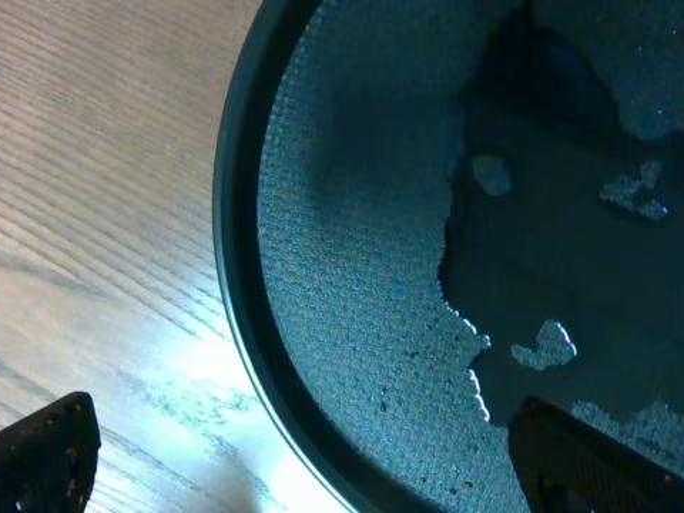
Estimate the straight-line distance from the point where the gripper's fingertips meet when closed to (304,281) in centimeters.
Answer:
13.3

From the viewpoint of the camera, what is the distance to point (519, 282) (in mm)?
225

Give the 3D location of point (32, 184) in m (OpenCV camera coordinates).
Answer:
(-0.159, -0.037, 0.223)

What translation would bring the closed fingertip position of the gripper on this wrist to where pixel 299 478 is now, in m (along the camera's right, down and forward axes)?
(-0.014, 0.083, 0.147)

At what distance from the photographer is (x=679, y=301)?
22.4 centimetres

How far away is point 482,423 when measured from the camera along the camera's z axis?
0.233m

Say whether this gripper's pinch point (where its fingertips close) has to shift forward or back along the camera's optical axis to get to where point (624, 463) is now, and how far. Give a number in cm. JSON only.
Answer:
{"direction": "back", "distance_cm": 2.6}

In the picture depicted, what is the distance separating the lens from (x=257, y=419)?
23.8 cm

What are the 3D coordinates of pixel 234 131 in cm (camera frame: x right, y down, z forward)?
(-4.9, -5.7, 20.7)

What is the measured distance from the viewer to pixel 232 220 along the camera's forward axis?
0.700ft

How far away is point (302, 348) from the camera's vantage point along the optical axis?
0.753 feet

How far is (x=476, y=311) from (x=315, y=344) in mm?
79

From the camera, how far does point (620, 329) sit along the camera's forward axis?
0.226 m

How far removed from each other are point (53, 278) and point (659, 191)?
0.296 metres

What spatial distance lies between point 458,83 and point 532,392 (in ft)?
0.494

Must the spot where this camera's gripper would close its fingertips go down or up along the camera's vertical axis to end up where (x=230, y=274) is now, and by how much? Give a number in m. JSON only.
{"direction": "up", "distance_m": 0.026}

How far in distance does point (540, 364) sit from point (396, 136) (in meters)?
0.128

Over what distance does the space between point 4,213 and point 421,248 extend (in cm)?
21.2

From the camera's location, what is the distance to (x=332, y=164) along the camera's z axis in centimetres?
21.9

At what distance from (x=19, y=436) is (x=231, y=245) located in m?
0.149

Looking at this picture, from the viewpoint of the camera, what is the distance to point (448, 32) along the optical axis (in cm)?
21.1

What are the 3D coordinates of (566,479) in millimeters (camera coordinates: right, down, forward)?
(37, 37, 80)
